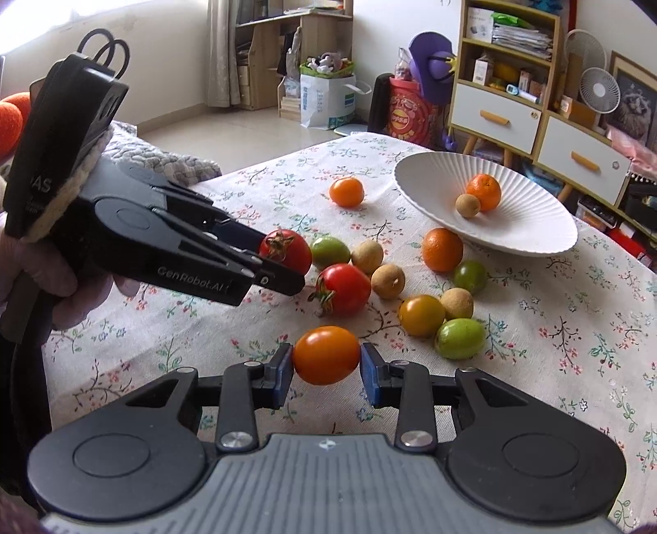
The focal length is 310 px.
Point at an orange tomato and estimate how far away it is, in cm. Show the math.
Location: (327, 355)
Opposite edges: (321, 326), (333, 384)
Size in the image = sqrt((333 - 321)**2 + (384 - 326)**2) = 59 px
Physical size ~ 2.7 cm
Distance = focal length * physical size / size in the image = 310 * 2.7 / 59 = 14.2 cm
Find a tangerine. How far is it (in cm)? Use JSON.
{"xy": [485, 192], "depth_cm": 28.8}
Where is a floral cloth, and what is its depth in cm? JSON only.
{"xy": [575, 349], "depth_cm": 18.5}
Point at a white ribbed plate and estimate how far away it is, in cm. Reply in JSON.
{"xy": [534, 230], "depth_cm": 26.8}
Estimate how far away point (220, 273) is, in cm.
13.3
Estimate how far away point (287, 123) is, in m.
1.67
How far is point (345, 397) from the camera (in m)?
0.17
